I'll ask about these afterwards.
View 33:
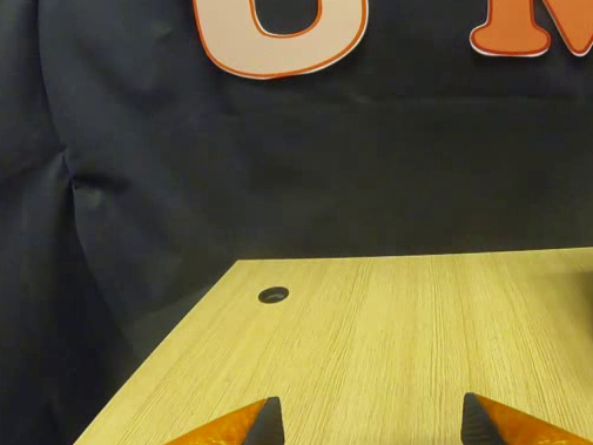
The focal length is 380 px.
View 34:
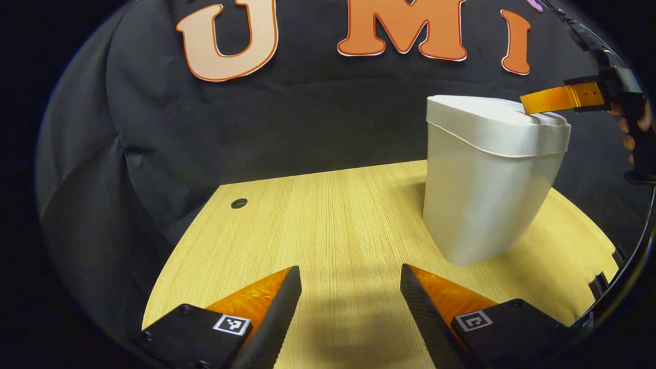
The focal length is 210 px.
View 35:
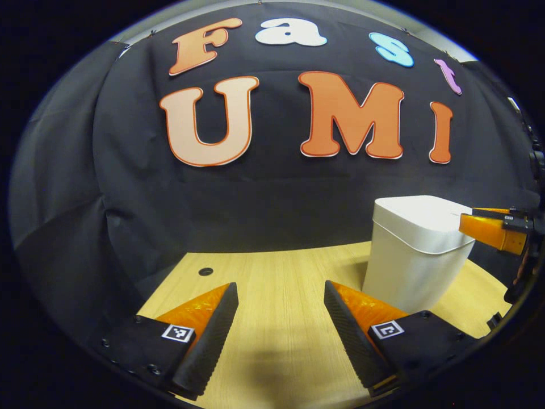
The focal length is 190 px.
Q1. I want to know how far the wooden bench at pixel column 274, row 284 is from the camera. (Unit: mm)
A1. 444 millimetres

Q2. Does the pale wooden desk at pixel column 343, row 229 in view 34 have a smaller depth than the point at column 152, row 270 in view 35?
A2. yes

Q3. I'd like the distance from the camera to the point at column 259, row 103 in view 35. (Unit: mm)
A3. 411 millimetres

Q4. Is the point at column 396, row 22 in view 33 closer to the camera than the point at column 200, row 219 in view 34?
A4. yes

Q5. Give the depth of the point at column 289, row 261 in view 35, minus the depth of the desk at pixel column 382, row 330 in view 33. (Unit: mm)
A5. 114 millimetres

